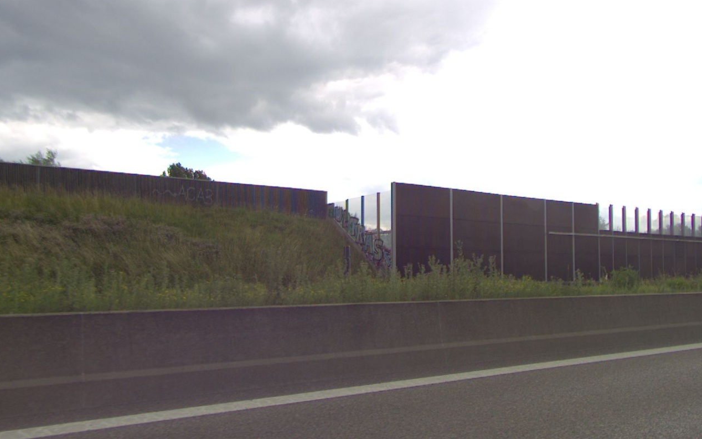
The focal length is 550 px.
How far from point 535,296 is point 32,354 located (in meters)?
7.74

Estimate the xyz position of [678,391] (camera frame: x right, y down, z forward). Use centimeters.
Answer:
(384, 195, 670)

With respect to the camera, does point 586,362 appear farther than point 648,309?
No

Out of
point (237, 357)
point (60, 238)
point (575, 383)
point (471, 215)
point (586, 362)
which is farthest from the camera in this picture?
point (471, 215)

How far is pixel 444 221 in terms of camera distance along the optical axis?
1477 inches

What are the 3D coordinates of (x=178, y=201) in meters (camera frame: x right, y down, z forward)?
(-12.00, -1.20, 37.07)

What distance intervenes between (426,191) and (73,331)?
3267 centimetres

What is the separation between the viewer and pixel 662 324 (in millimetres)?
11705

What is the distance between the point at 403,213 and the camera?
35.5 metres

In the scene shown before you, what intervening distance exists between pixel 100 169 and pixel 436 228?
2270cm

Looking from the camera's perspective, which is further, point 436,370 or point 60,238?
point 60,238

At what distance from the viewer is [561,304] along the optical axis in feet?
32.6

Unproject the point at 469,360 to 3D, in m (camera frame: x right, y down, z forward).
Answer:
(1.71, 1.99, 8.07)

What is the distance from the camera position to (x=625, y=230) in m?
50.4

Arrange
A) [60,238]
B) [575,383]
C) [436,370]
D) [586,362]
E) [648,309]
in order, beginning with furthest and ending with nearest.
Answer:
[60,238], [648,309], [586,362], [436,370], [575,383]

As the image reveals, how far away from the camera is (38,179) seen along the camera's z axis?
32830 mm

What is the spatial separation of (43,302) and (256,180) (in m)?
36.7

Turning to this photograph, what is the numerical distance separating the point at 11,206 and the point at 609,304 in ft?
98.9

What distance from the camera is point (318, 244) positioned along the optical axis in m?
38.8

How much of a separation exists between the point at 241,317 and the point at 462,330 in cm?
368

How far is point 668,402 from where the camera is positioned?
20.0 ft

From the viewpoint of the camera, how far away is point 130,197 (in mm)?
35138
